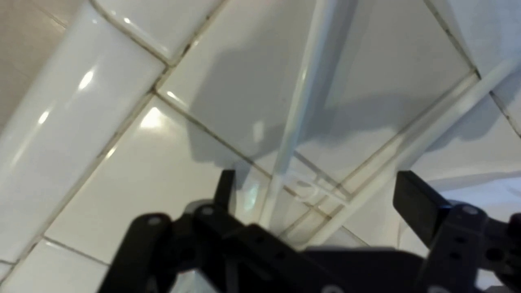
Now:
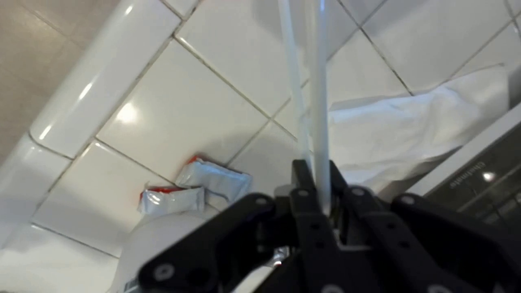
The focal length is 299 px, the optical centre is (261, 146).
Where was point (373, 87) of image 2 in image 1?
[484, 160]
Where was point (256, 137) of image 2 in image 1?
[289, 231]
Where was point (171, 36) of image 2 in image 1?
[151, 92]
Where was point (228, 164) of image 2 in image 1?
hidden
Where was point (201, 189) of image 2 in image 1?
out of view
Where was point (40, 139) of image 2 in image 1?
out of view
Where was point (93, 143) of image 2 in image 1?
[42, 242]
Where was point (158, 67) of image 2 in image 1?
[132, 138]
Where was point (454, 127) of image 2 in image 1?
out of view
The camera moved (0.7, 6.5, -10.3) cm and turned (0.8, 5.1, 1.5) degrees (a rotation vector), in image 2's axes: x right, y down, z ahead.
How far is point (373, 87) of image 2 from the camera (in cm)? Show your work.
In image 1: (484, 160)
Lens distortion: small
With the camera's turn undone = (484, 160) rotated by (-0.8, -5.1, -1.5) degrees = (445, 158)
Shift in x = 445 - 373 = 72 px
Pixels from centre = 445 - 261 = 184 px
Depth = (focal length · move right - pixels from centre · move ahead) / shift = (299 · 0.7 - 184 · (-10.3)) / 72 = (209.3 - (-1895.2)) / 72 = 2104.5 / 72 = 29.2 cm
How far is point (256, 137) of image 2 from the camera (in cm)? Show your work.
In image 1: (289, 231)
Lens distortion: small
With the camera's turn undone = (289, 231) rotated by (-0.8, -5.1, -1.5) degrees = (265, 235)
Shift in y = 235 - 137 = 98 px
Pixels from centre = 235 - 146 = 89 px
Depth = (focal length · move down - pixels from centre · move ahead) / shift = (299 · 6.5 - 89 · (-10.3)) / 98 = (1943.5 - (-916.7)) / 98 = 2860.2 / 98 = 29.2 cm
